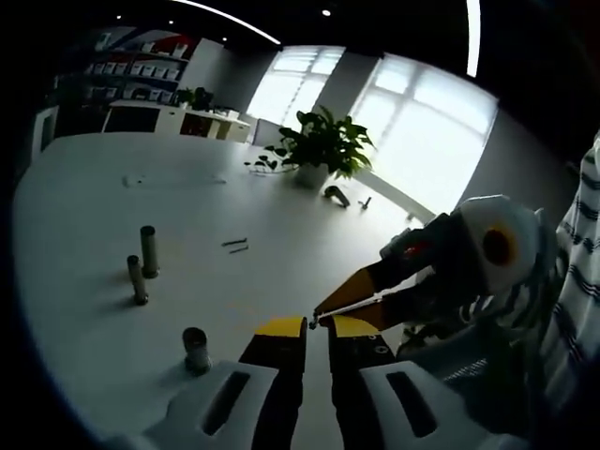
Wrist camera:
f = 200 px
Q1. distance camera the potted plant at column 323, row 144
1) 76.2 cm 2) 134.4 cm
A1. 1)

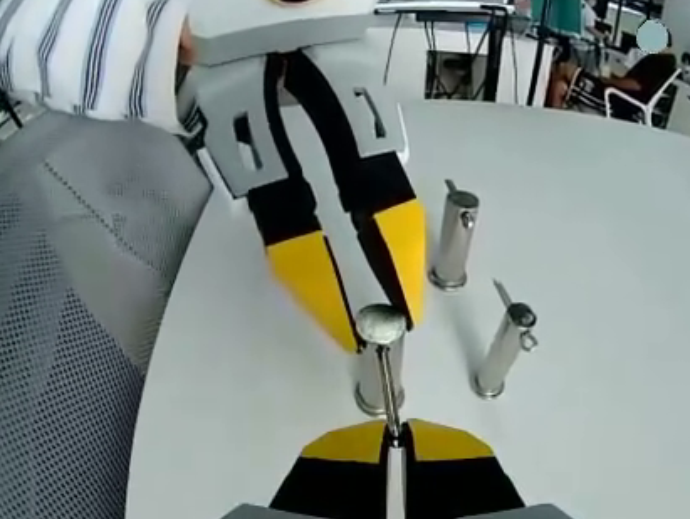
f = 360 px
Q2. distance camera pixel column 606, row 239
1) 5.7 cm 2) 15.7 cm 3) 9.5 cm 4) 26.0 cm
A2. 4)

